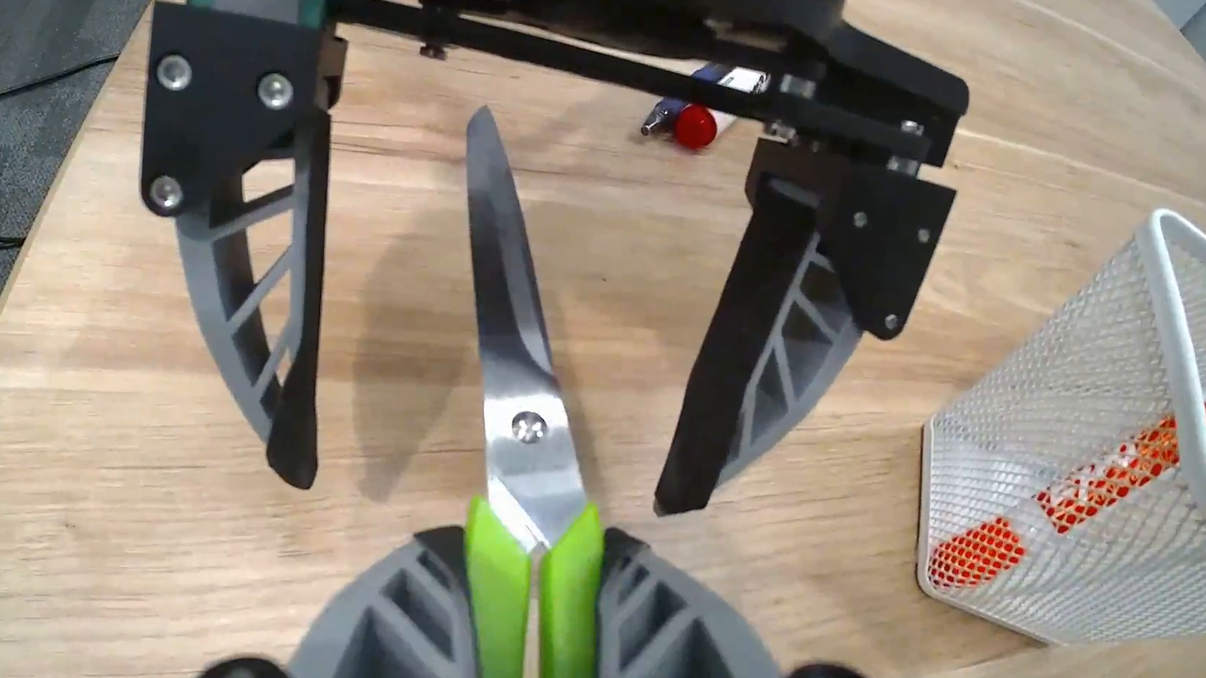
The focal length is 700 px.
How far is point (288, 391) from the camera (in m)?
0.128
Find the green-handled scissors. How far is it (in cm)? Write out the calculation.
Location: (532, 512)
Opposite edges: (469, 513), (594, 507)
Apparent span = √((594 - 469)² + (513 - 507)²) = 125 px
True span ≈ 2.2 cm
Distance = focal length × true span / apparent span = 700 × 2.2 / 125 = 12.3 cm
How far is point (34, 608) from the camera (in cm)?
15.1
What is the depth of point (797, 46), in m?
0.103
